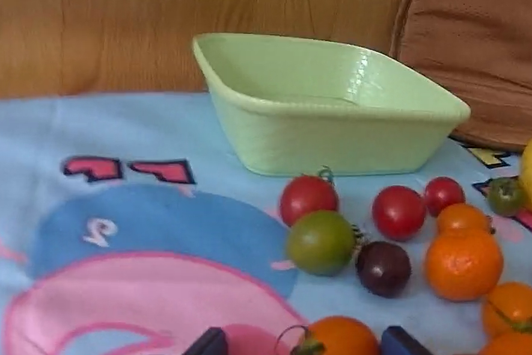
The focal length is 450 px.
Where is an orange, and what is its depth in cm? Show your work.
Position in the image: (464, 264)
Edges: (457, 232), (470, 299)
Span in pixels = √((470 - 457)² + (299 - 232)²) = 68 px
True span ≈ 3.2 cm
Depth = focal length × true span / span in pixels = 450 × 3.2 / 68 = 21.2 cm
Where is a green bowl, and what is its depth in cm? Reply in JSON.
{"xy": [353, 90], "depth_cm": 39.5}
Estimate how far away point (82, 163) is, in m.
0.24
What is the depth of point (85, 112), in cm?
29.3
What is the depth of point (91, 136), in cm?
26.7
